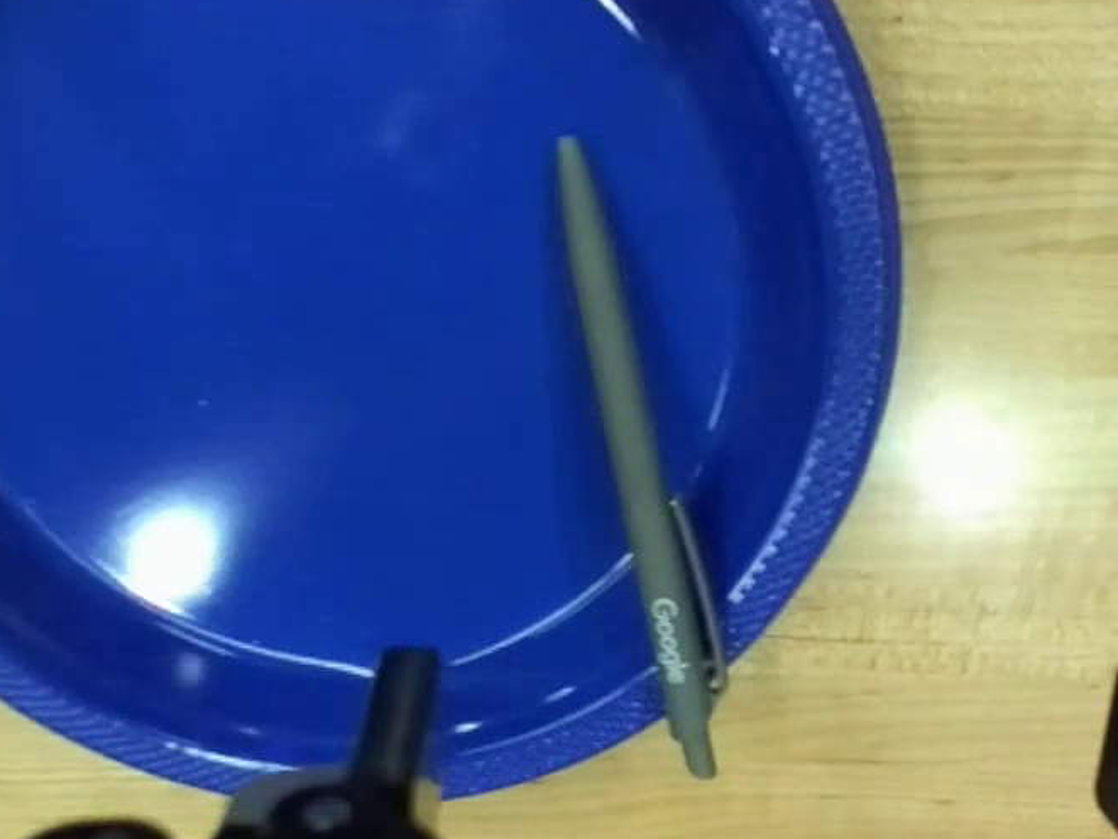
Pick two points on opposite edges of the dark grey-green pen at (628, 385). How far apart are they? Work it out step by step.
True size ~ 13.9 cm
Edge pixels: (572, 137), (716, 774)
Size in the image = sqrt((716 - 572)**2 + (774 - 137)**2) = 653 px
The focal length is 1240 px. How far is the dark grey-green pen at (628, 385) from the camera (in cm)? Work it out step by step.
Distance = focal length * true size / size in the image = 1240 * 13.9 / 653 = 26.4 cm
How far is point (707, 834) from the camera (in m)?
0.330
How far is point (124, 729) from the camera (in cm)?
27.5
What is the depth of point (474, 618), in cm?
29.7
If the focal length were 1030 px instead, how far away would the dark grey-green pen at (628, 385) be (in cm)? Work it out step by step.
Distance = focal length * true size / size in the image = 1030 * 13.9 / 653 = 21.9 cm
